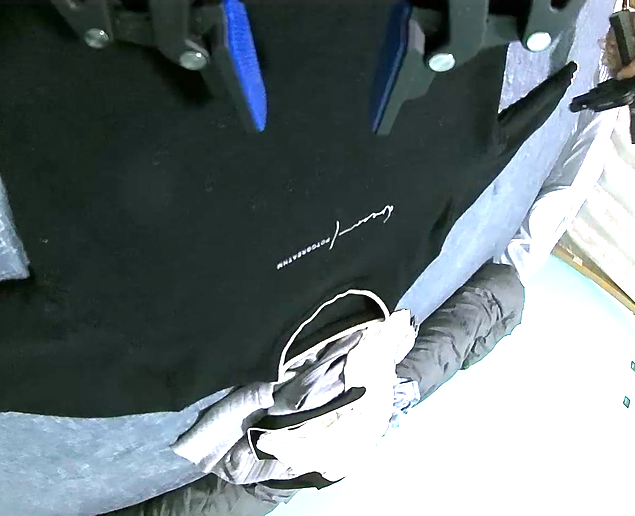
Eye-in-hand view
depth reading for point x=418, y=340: 0.83 m
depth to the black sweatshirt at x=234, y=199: 0.18 m
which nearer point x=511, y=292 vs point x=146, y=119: point x=146, y=119
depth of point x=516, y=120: 0.37 m
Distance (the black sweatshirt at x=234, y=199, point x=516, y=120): 0.40 m
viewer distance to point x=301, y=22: 0.13 m
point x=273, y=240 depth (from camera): 0.22 m
